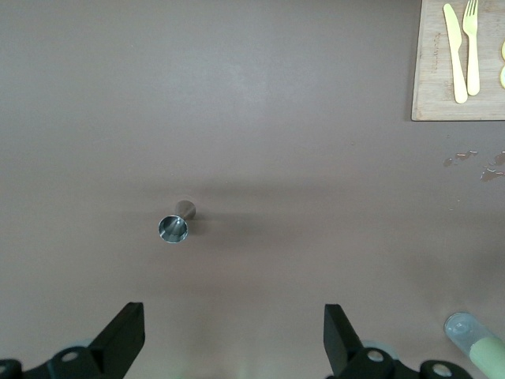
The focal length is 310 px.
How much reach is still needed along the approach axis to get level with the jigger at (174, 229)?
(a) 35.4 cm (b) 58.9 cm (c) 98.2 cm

a

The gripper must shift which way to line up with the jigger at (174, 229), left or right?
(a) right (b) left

b

